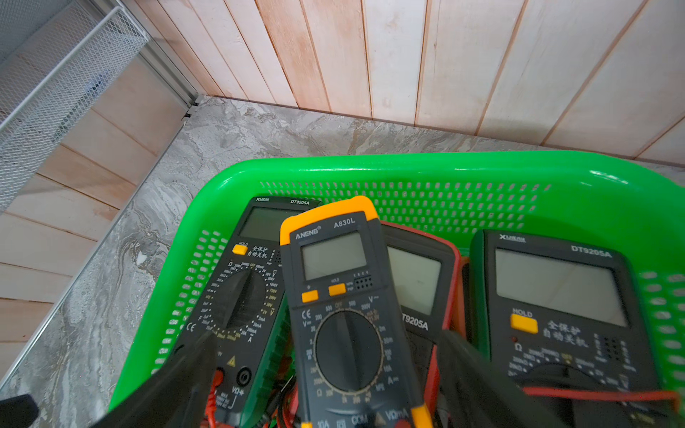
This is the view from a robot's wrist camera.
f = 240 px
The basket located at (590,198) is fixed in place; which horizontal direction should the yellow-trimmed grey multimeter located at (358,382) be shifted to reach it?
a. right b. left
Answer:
a.
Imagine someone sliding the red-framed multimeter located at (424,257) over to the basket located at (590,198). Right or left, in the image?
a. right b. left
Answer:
a.
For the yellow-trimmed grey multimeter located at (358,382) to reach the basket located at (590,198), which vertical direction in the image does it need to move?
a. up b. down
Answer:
a.
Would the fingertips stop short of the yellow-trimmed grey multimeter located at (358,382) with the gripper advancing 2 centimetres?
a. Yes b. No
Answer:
b.
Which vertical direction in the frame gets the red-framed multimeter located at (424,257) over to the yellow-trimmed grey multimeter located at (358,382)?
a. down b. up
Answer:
a.
